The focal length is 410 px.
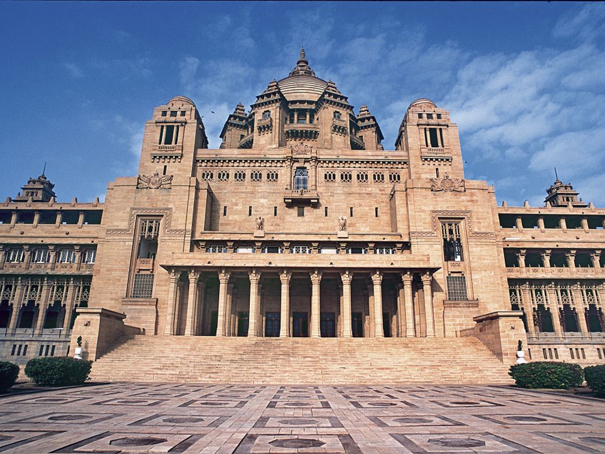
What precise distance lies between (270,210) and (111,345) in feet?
76.5

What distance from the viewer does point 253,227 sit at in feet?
162

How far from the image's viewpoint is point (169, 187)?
1863 inches

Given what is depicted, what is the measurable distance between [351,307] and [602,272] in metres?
30.4

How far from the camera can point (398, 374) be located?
28.8 metres

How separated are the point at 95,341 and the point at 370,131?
51682 millimetres

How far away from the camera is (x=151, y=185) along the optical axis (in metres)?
47.3

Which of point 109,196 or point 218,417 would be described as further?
point 109,196

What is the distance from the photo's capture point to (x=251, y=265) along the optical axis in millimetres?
39404

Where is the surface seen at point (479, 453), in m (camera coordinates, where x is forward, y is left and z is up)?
(8.05, -3.47, -4.43)

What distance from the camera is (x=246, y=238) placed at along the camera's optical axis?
148 feet

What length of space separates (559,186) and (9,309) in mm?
83650

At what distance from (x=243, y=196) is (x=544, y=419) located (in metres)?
42.4

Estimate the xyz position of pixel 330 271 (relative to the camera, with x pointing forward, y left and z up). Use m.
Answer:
(40.48, -2.73, -4.40)

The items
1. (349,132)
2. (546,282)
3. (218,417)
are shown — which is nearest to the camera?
(218,417)

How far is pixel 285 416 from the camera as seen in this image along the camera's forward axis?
1269 centimetres

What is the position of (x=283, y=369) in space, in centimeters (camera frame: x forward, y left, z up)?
(2944, 138, -1016)

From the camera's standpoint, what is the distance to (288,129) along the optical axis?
2399 inches

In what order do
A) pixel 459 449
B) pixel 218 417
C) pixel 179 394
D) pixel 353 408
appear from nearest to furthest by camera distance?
pixel 459 449 < pixel 218 417 < pixel 353 408 < pixel 179 394

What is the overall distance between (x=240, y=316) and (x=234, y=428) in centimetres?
3579

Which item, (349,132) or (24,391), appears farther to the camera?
(349,132)

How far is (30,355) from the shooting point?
1669 inches
